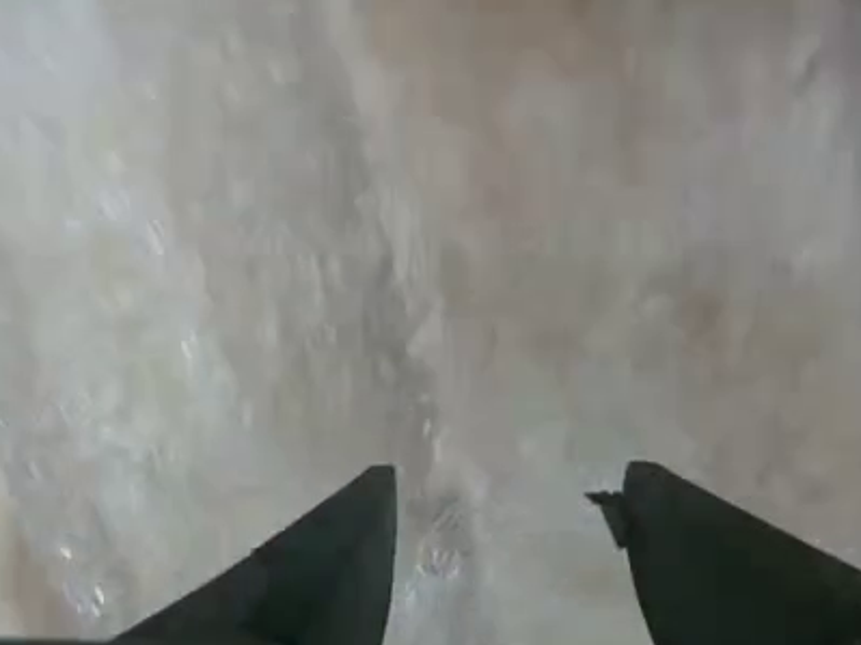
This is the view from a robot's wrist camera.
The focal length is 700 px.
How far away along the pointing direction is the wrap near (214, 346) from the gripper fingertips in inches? Roughly 2.1 inches.
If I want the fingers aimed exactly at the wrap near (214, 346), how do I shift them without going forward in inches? 2.4 inches left and 0.2 inches up in the gripper's own frame.
